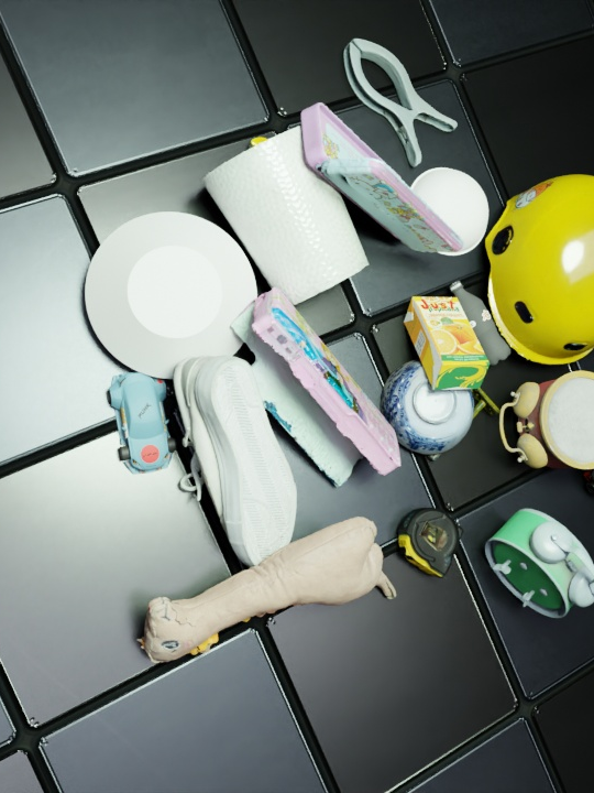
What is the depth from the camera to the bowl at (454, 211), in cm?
122.7
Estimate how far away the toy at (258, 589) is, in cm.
106.2
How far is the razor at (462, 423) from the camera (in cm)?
120.9
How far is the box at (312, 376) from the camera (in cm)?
108.9
